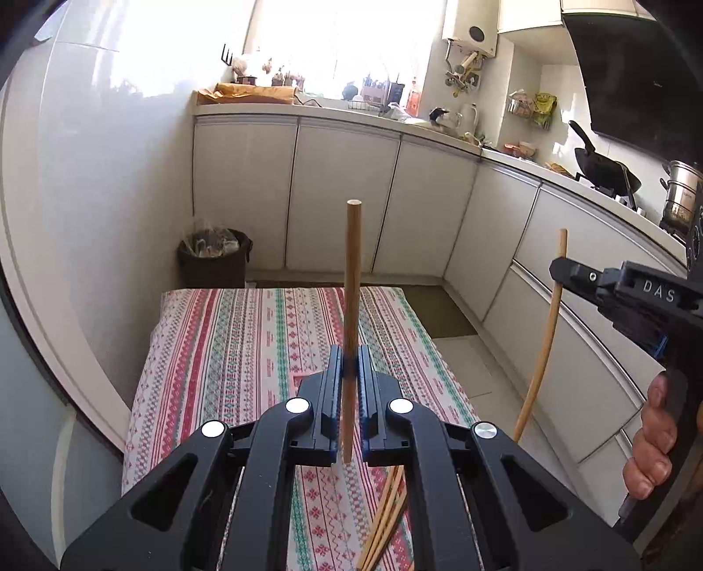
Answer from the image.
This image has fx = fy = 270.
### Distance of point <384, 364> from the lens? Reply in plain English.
In this image, the depth of point <384, 364> is roughly 50.9 cm.

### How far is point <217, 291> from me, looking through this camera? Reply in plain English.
The z-distance from the camera to point <217, 291> is 58.4 cm.

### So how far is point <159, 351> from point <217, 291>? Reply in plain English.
The real-world distance between point <159, 351> and point <217, 291> is approximately 21.6 cm.

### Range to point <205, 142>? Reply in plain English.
From the look of it, point <205, 142> is 78.3 cm from the camera.

